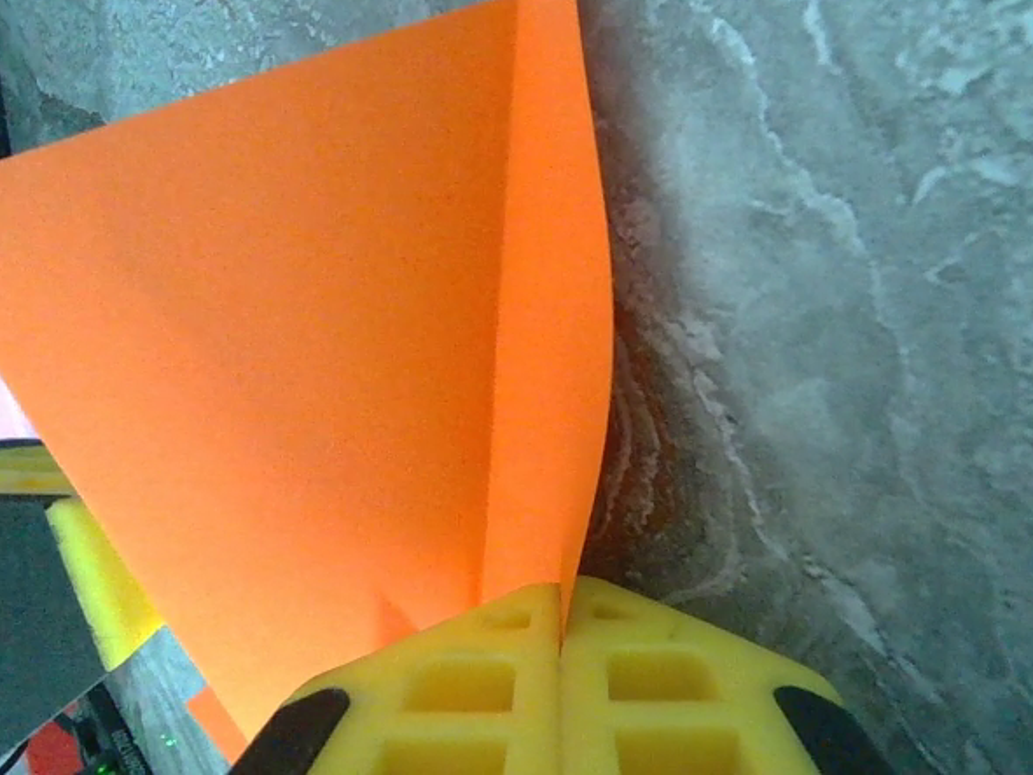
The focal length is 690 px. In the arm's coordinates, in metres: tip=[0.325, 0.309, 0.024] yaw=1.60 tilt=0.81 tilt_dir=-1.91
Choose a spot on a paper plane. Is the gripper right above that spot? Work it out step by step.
Paper plane: pixel (291, 321)
Going straight down, the gripper lands at: (596, 594)
Offset right in the picture: about -0.040 m
Offset up in the picture: about 0.039 m
Picture right, in the arm's axes = (cos(yaw), sin(yaw)) = (cos(1.60), sin(1.60)) = (-0.029, 1.000)
Picture up, in the arm's axes = (-sin(yaw), cos(yaw)) = (-1.000, -0.029)
Move = offset right * picture right + offset up * picture up = -0.040 * (-0.029, 1.000) + 0.039 * (-1.000, -0.029) = (-0.038, -0.041) m
Target = tip + move = (0.325, 0.309) + (-0.038, -0.041) = (0.287, 0.268) m
Length of the move = sqrt((-0.038)^2 + (-0.041)^2) = 0.056 m
Lined up (within 0.02 m)? 0.056 >= 0.02, so no
